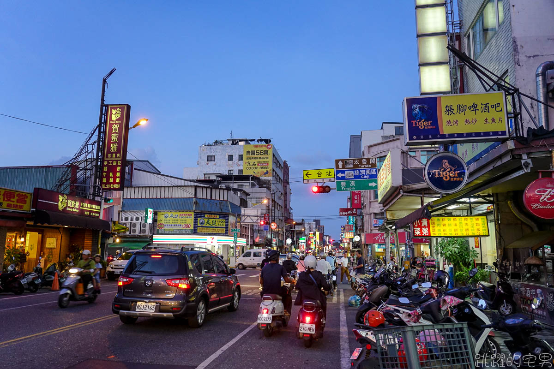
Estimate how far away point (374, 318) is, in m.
5.453
